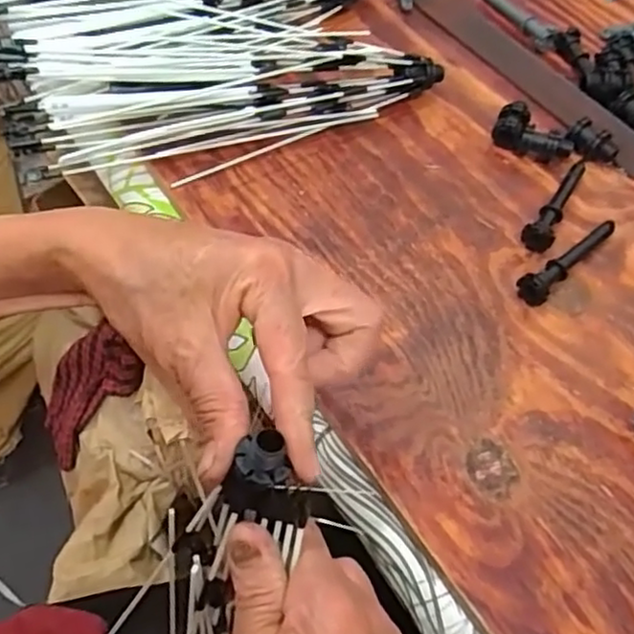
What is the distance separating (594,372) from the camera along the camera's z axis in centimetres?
41.3

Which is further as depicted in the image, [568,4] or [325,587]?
[568,4]

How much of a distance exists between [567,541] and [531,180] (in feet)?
0.889

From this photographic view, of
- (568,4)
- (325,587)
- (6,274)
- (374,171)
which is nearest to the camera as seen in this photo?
(325,587)

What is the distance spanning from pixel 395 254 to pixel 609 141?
0.197 m

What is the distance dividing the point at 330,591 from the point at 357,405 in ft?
0.469

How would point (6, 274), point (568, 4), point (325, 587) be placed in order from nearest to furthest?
point (325, 587) < point (6, 274) < point (568, 4)

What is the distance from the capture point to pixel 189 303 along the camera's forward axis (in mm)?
275

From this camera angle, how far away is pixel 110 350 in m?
0.821

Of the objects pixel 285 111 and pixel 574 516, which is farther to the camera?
pixel 285 111

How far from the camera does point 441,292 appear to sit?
44.3 centimetres

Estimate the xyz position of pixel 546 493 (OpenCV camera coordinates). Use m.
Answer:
(0.126, 0.097, 0.370)

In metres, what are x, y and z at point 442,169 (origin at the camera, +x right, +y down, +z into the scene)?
(0.095, -0.112, 0.508)

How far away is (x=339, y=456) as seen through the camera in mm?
395

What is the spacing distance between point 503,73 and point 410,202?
0.183m

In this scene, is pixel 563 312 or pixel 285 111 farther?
pixel 285 111

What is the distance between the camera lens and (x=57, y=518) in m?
1.129

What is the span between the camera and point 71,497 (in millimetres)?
951

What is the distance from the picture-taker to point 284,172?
0.494 m

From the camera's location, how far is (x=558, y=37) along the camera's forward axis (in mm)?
587

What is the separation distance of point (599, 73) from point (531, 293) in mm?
231

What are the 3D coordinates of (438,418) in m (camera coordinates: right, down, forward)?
(0.071, 0.059, 0.392)

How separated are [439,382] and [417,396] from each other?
18mm
